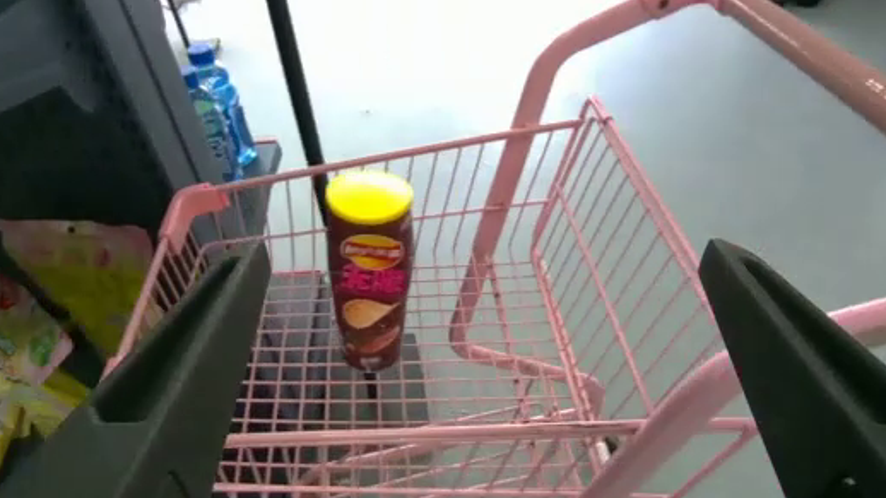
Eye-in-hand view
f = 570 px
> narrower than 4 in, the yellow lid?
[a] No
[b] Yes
b
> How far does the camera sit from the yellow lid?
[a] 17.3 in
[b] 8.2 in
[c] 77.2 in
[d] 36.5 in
a
